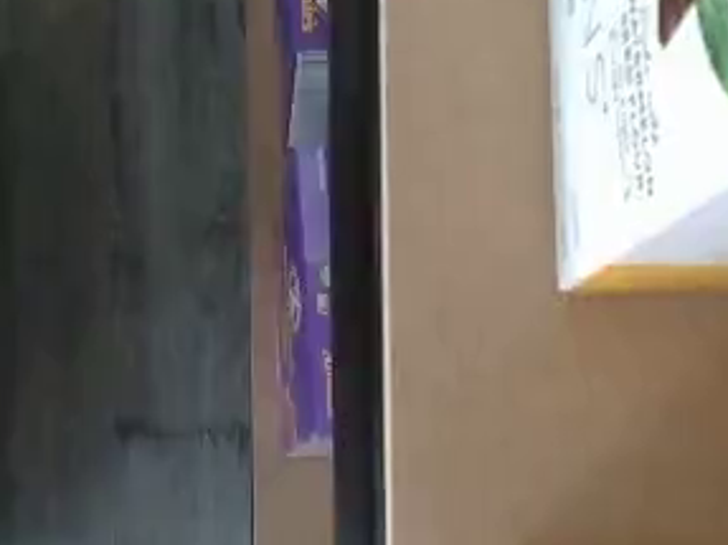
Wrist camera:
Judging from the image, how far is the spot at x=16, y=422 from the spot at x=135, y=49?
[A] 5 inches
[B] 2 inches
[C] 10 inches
C

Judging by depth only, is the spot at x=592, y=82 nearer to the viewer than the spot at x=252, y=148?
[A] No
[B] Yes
B

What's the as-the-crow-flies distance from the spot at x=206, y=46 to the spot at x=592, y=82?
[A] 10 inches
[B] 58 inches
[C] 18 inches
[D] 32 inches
D

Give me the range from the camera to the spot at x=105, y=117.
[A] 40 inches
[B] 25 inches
A

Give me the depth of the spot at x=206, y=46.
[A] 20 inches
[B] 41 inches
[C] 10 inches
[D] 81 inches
B

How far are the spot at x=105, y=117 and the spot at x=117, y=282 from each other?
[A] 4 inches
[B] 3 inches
A

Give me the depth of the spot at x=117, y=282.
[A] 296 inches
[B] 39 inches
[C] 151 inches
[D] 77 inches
B

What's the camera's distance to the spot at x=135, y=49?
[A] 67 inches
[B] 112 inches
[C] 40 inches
C

